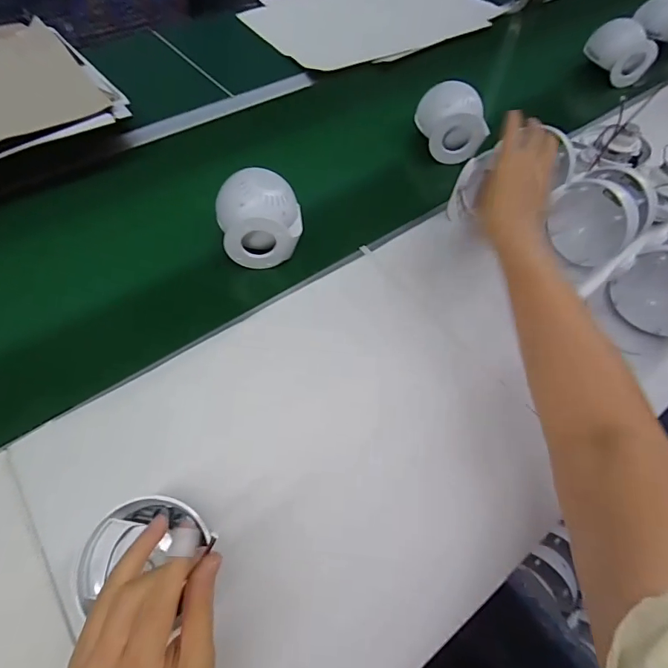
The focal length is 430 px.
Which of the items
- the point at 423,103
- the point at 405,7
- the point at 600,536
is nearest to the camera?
the point at 600,536

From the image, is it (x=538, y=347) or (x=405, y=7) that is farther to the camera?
(x=405, y=7)

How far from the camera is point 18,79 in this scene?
2.689 ft

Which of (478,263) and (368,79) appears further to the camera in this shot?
(368,79)

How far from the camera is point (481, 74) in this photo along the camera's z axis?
1.17 metres

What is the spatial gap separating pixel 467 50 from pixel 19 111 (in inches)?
40.16

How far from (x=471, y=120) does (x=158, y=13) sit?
1.72m

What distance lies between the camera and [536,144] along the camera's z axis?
497 millimetres

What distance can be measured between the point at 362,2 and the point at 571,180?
755 millimetres

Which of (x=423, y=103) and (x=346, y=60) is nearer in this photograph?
(x=423, y=103)

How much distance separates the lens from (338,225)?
83.3 centimetres

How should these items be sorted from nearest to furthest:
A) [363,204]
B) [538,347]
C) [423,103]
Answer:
[538,347]
[423,103]
[363,204]

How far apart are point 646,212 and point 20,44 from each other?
1116 millimetres

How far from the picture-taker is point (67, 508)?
0.43 metres

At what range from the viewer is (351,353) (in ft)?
2.07

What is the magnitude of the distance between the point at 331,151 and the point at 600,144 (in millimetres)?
454

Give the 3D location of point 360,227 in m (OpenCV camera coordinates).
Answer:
(0.049, -0.208, 0.836)

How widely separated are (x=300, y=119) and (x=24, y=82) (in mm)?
562

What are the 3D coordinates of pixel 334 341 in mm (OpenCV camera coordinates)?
(0, 10, 630)

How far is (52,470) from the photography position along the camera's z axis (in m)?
0.42

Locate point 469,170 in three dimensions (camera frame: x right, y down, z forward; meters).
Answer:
(0.185, -0.226, 0.604)

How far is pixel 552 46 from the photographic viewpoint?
177.1 centimetres

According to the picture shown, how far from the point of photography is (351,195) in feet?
2.73
